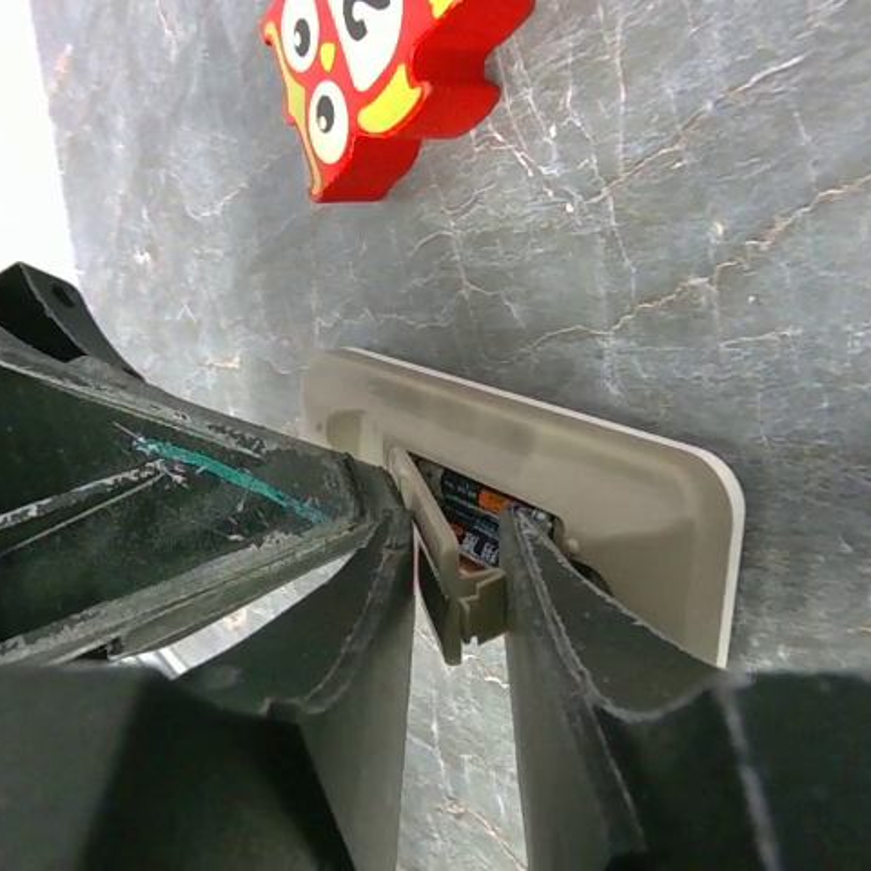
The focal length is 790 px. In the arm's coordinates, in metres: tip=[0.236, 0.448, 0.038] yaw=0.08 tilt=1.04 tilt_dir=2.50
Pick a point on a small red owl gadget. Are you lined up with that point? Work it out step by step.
Small red owl gadget: at (381, 58)
Spot straight below the gripper: (458, 527)
Offset right in the image: about -0.034 m
Offset up in the image: about 0.088 m
Image right, in the arm's axes = (cos(yaw), sin(yaw)) = (cos(0.08), sin(0.08)) = (0.997, 0.080)
Image up, in the arm's axes = (-sin(yaw), cos(yaw)) = (-0.080, 0.997)
Move = offset right * image right + offset up * image up = -0.034 * (0.997, 0.080) + 0.088 * (-0.080, 0.997) = (-0.041, 0.085) m
Goal = tip + move = (0.236, 0.448) + (-0.041, 0.085) = (0.195, 0.533) m
Distance to move = sqrt((-0.041)^2 + 0.085^2) = 0.094 m
Lined up (within 0.02 m)? 0.094 >= 0.02, so no
